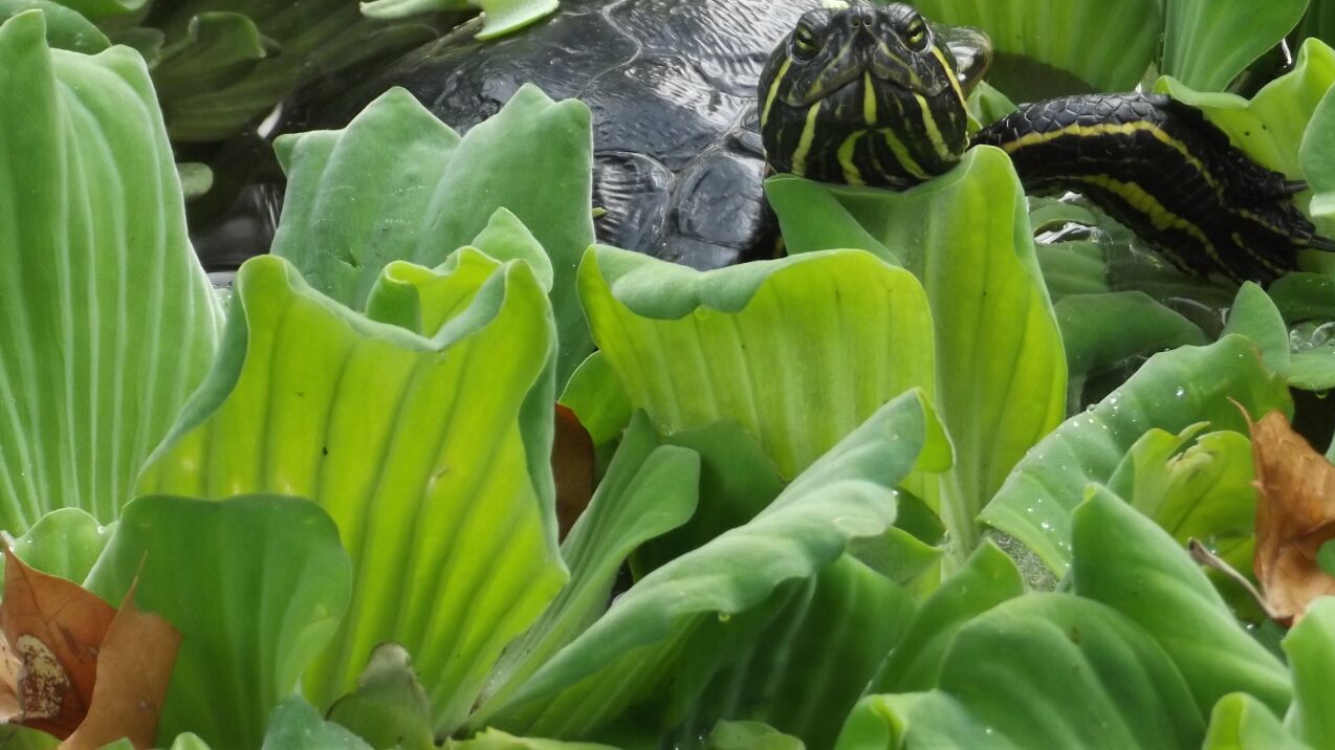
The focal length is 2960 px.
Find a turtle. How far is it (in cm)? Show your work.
Pixel: (830, 117)
Endpoints: (341, 96), (1293, 191)
Size in pixels = √((1293 − 341)² + (191 − 96)²) = 957 px
Actual size ≈ 18.6 cm
Depth = focal length × actual size ÷ size in pixels = 2960 × 18.6 ÷ 957 = 57.5 cm
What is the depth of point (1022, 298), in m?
0.458
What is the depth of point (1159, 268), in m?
0.562
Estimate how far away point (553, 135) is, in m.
0.445
